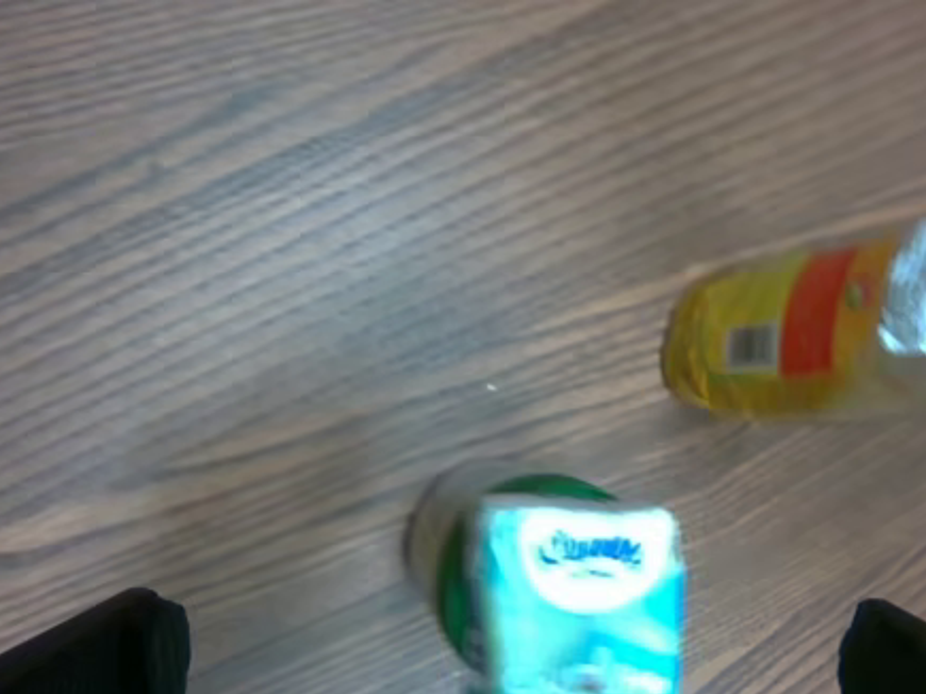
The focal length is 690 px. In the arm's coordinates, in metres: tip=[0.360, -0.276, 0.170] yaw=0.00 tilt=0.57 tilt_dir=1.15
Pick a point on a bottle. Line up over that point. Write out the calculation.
Bottle: at (867, 326)
Spot straight below the gripper: (386, 496)
Error right in the picture ≈ 0.121 m
Error up in the picture ≈ 0.057 m
Picture right, in the arm's axes = (cos(yaw), sin(yaw)) = (cos(0.00), sin(0.00)) = (1.000, 0.000)
Picture up, in the arm's axes = (-sin(yaw), cos(yaw)) = (0.000, 1.000)
Move = error right × picture right + error up × picture up = 0.121 × (1.000, 0.000) + 0.057 × (0.000, 1.000) = (0.121, 0.057) m
New position = tip + move = (0.360, -0.276) + (0.121, 0.057) = (0.481, -0.219) m
Distance to move = √(0.121² + 0.057²) = 0.134 m
Lined up already (within 0.02 m)? 0.134 ≥ 0.02, so no
